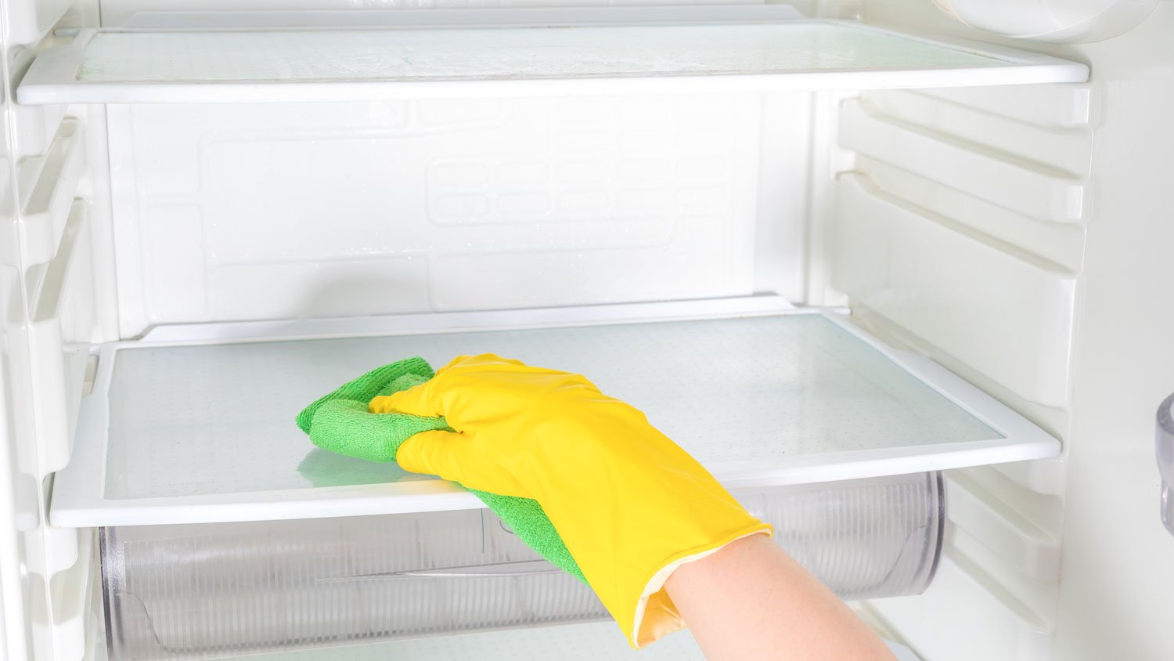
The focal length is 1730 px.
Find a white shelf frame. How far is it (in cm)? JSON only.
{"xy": [66, 63], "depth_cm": 75.9}
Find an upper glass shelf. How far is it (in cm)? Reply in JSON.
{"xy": [509, 55], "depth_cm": 81.6}
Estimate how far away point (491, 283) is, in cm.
103.1
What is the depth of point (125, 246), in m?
0.972
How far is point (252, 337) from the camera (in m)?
0.990
